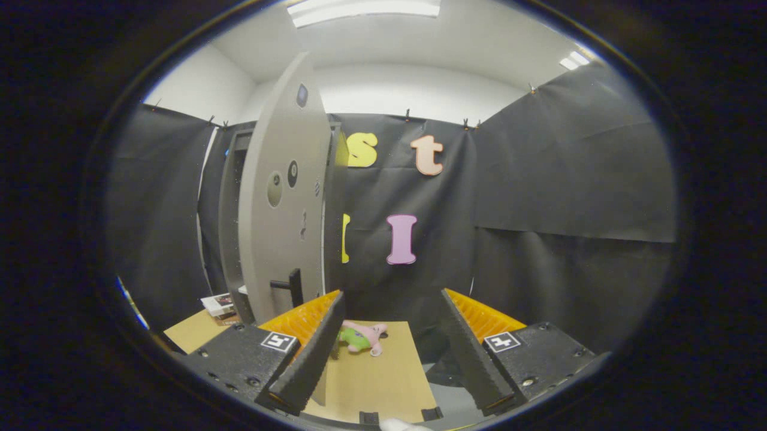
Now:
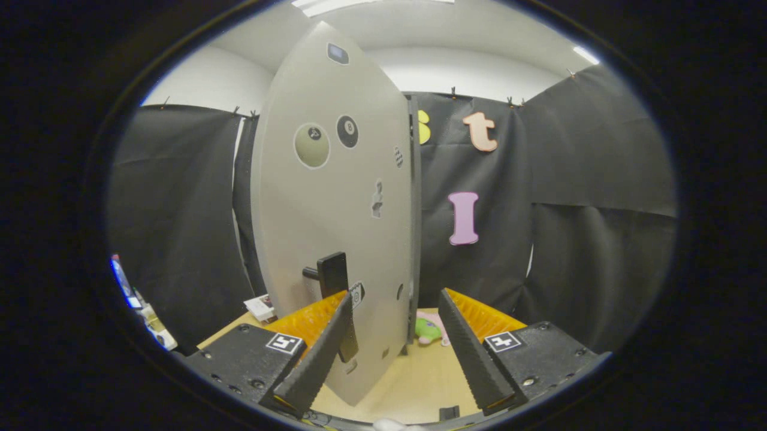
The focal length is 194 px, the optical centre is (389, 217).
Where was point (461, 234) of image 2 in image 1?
[398, 255]
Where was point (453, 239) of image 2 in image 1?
[390, 259]
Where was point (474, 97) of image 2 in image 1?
[427, 119]
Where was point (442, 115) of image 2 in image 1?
[392, 138]
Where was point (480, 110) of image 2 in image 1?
[430, 133]
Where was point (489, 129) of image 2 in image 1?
[436, 153]
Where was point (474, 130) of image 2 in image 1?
[420, 153]
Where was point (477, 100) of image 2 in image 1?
[430, 122]
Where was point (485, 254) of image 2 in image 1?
[424, 274]
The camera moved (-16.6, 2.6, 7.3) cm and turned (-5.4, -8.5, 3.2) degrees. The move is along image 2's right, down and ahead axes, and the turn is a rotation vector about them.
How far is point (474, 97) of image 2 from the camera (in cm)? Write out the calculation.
Match in image 1: (427, 119)
Lens distortion: too large to triangulate
Depth by eye ≈ 85.2 cm
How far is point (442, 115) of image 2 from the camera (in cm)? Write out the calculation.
Match in image 1: (392, 138)
Lens distortion: too large to triangulate
Depth by eye ≈ 91.8 cm
